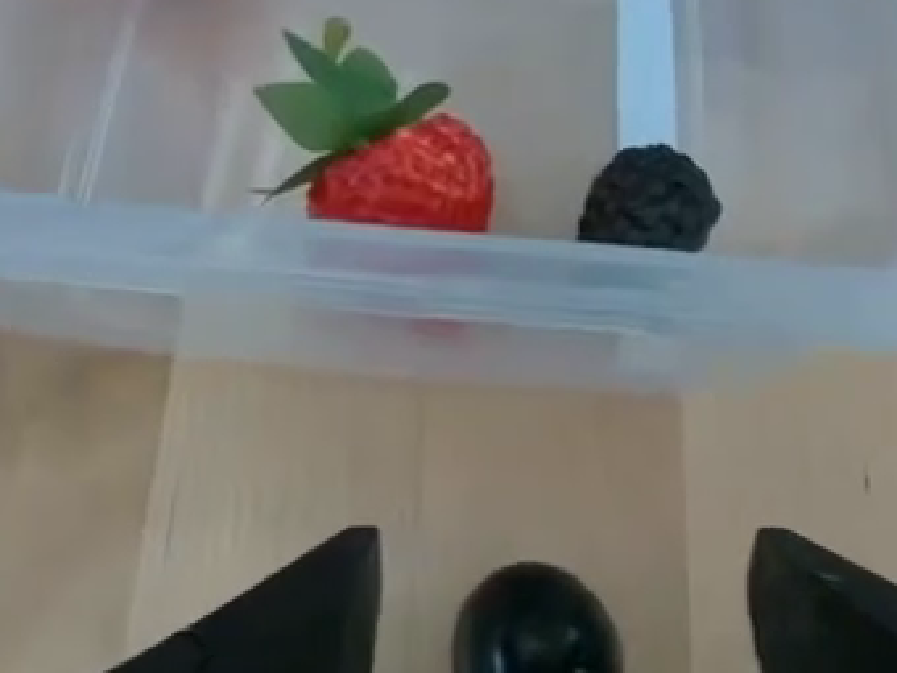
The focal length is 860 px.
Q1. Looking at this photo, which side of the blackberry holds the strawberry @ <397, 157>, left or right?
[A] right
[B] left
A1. B

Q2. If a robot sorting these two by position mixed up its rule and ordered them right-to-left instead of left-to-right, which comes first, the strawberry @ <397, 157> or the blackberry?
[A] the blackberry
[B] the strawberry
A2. A

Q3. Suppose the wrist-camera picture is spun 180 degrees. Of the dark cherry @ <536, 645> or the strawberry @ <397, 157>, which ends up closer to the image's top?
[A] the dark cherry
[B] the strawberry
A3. A

